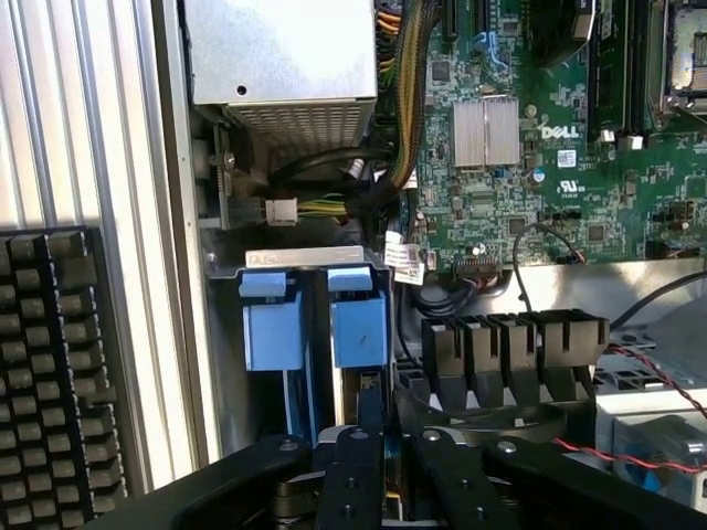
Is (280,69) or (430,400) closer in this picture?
(280,69)

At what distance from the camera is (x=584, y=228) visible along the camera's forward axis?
30.9 cm

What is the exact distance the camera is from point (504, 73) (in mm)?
292

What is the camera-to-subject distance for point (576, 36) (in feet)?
0.749

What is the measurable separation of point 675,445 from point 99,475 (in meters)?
0.346

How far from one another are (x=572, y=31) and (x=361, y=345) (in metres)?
0.202

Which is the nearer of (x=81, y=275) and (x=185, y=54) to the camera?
(x=185, y=54)

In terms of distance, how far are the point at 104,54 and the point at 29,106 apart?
65mm

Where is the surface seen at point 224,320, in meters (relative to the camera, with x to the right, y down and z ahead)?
(-0.049, 0.019, 0.166)

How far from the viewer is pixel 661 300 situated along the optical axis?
0.321m

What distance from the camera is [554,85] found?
295 mm

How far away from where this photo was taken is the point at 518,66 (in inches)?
11.50

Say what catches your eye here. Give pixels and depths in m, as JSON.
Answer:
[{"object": "disk", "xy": [359, 334], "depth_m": 0.169}]

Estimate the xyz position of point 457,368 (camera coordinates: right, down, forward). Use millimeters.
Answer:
(58, 54, 240)

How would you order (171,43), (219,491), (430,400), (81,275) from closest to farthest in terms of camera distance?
(219,491), (171,43), (430,400), (81,275)

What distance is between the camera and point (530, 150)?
11.80 inches

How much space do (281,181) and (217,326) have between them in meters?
0.095

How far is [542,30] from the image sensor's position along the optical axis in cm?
25.8
